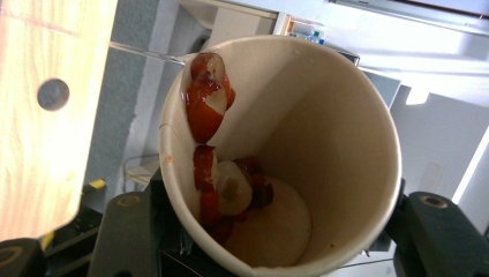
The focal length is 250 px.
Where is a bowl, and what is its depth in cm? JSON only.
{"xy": [308, 120], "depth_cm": 12.5}
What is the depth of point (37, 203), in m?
0.40
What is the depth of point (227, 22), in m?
1.40
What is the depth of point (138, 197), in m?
0.07
